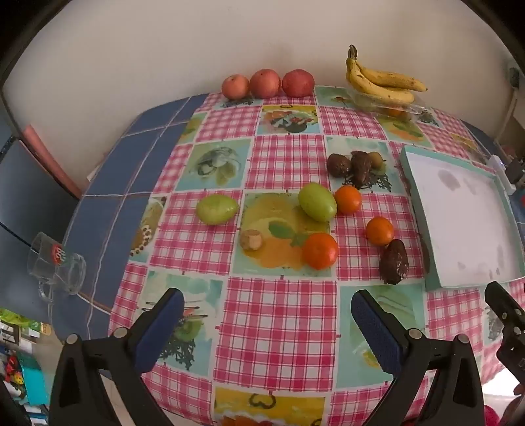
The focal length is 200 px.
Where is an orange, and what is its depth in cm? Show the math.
Location: (320, 247)
Edge pixels: (309, 265), (331, 235)
Apparent size = sqrt((331 - 309)^2 + (265 - 235)^2) = 37 px
Physical size ≈ 3.9 cm
Distance from the camera = focal length * physical size / apparent size = 200 * 3.9 / 37 = 21.1 cm
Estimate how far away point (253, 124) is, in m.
0.357
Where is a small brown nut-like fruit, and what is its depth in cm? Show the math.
Location: (250, 240)
Edge pixels: (240, 239), (262, 240)
Apparent size = sqrt((262 - 240)^2 + (240 - 239)^2) = 22 px
Physical size ≈ 2.6 cm
Distance from the camera = focal length * physical size / apparent size = 200 * 2.6 / 22 = 23.6 cm
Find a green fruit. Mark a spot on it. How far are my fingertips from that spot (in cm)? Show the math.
Where the fingertips would meet: at (265, 282), depth ≈ 13.1 cm
Green fruit: at (316, 200), depth ≈ 22.6 cm
Ahead = object depth - fingertip depth = 22.6 - 13.1 = 9.5 cm
Right of the fingertips ≈ 5.8 cm
Down from the fingertips ≈ -7.0 cm
Total distance = sqrt(ahead^2 + right^2 + down^2) = sqrt(9.5^2 + 5.8^2 + (-7.0)^2) = 13.1 cm
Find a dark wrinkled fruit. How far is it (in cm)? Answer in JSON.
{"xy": [394, 259], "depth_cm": 18.6}
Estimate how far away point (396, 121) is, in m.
0.330
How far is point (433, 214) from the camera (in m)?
0.225
